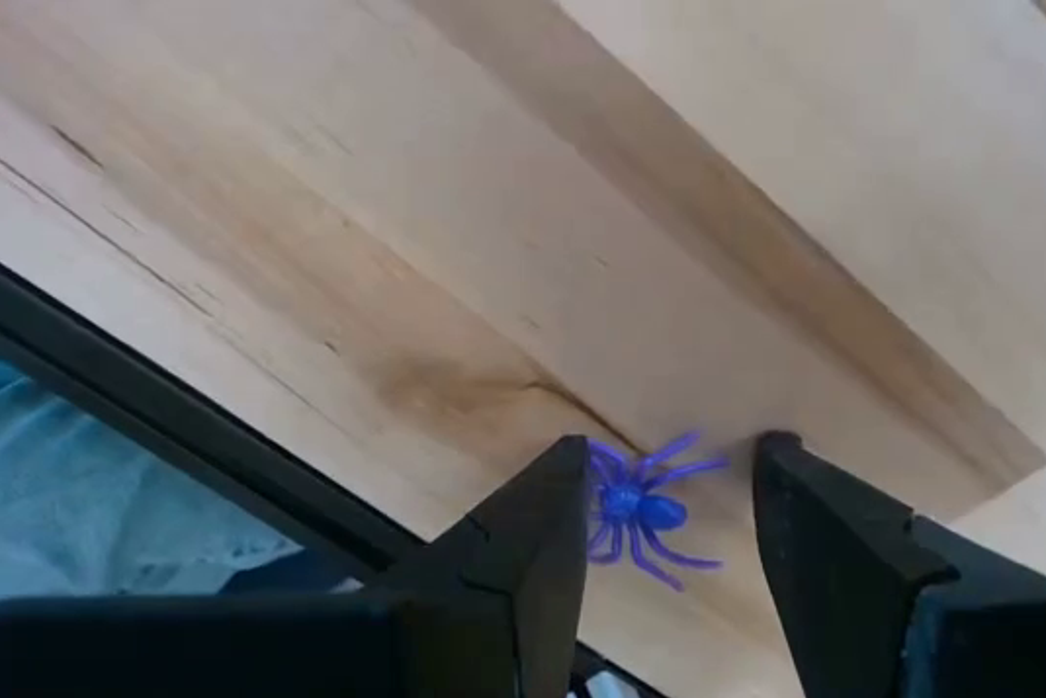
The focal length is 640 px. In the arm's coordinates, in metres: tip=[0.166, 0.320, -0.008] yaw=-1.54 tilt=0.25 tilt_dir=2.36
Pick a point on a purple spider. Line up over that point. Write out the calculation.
Purple spider: pixel (640, 511)
Going straight down, the gripper lands at: (679, 460)
Offset right in the picture ≈ -0.005 m
Offset up in the picture ≈ -0.012 m
Picture right, in the arm's axes = (cos(yaw), sin(yaw)) = (cos(-1.54), sin(-1.54)) = (0.031, -1.000)
Picture up, in the arm's axes = (-sin(yaw), cos(yaw)) = (1.000, 0.031)
Move = offset right × picture right + offset up × picture up = -0.005 × (0.031, -1.000) + (-0.012) × (1.000, 0.031) = (-0.012, 0.005) m
Goal = tip + move = (0.166, 0.320) + (-0.012, 0.005) = (0.154, 0.325) m
Length of the move = √((-0.012)² + 0.005²) = 0.013 m
Lined up before moving (within 0.02 m)? 0.013 < 0.02, so yes
